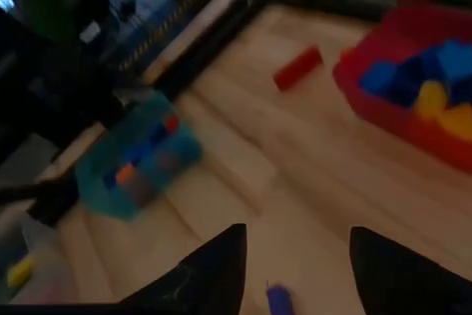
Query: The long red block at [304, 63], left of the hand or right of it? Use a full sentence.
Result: The side of the gripper that the long red block at [304, 63] is on is the right.
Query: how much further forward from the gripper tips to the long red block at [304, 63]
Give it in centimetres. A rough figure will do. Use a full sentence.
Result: The long red block at [304, 63] lies ahead of the gripper tips, along the gripper axis, by 41 centimetres.
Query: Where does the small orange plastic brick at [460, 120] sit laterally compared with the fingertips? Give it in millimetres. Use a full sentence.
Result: Seen from the wrist camera, the small orange plastic brick at [460, 120] is offset from the fingertips by 165 millimetres right.
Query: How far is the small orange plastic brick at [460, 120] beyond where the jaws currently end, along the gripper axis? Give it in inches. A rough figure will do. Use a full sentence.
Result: The small orange plastic brick at [460, 120] lies ahead of the gripper tips, along the gripper axis, by 8 inches.
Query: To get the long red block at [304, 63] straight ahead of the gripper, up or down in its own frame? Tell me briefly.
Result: Move the gripper up.
